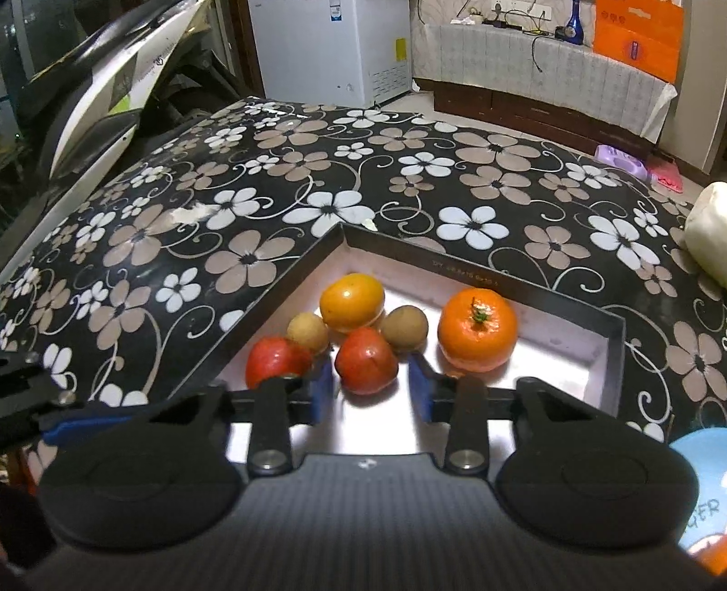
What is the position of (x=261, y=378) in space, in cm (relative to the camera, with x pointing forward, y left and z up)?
(14.7, 5.0, -4.6)

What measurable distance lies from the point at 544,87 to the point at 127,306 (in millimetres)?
1679

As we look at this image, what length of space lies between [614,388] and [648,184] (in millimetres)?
356

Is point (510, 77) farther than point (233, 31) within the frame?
No

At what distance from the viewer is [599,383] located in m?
0.136

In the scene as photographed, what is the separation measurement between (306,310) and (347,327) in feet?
0.107

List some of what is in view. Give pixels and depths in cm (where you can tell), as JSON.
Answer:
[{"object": "blue plate", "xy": [704, 490]}, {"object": "yellow-orange fruit", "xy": [351, 302], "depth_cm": 17.7}, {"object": "black floral cloth", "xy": [318, 182], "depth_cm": 32.5}, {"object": "pale cabbage", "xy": [709, 227]}, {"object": "shallow black-rimmed tray", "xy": [615, 359], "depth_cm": 12.7}]

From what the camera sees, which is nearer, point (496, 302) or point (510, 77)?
point (496, 302)

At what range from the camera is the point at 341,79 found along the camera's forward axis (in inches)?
62.45

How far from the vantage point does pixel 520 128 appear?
1.444m

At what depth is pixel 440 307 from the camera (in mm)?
201

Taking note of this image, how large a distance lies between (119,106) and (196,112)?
0.403 meters

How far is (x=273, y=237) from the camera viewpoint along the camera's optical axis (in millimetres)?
270

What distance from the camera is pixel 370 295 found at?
0.182 meters

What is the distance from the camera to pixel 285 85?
1813 mm

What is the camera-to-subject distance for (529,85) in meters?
1.256

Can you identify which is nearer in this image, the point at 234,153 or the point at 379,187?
the point at 379,187

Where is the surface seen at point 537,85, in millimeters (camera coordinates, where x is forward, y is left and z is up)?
(1232, -778, 898)
